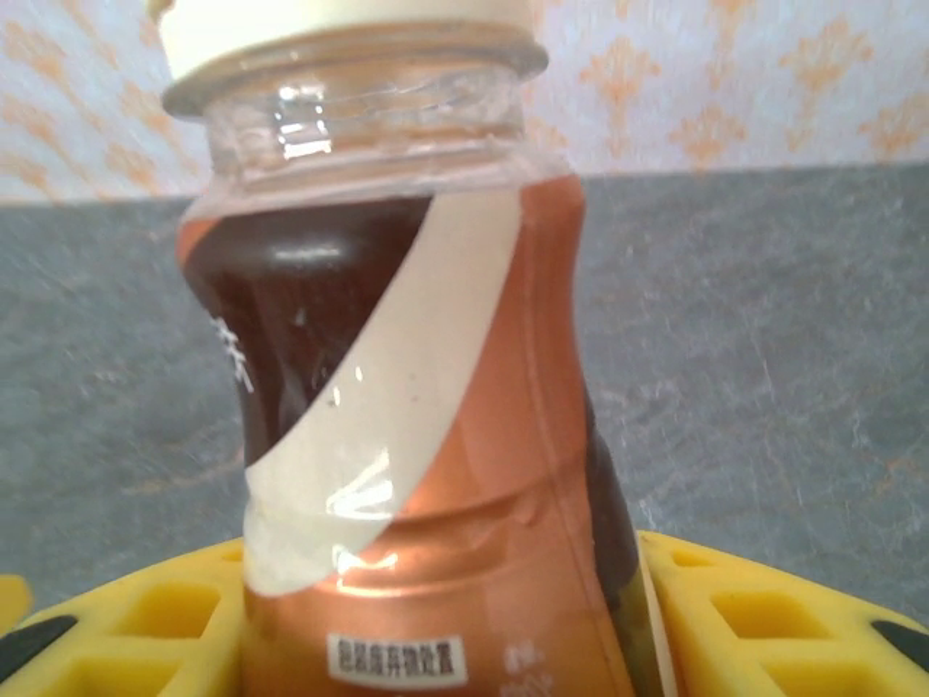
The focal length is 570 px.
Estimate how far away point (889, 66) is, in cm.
39.9
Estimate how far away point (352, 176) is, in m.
0.054
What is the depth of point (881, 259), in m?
0.419
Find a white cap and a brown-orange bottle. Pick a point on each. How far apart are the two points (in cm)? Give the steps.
White cap: pixel (201, 29), depth ≈ 5.2 cm
Brown-orange bottle: pixel (379, 240), depth ≈ 5.2 cm
Offset in the image plane ≈ 2.6 cm
Depth offset = 5.2 − 5.2 = 0.0 cm
Straight-line distance = √(offset in the image plane² + depth offset²) = √(2.6² + 0.0²) = 2.6 cm
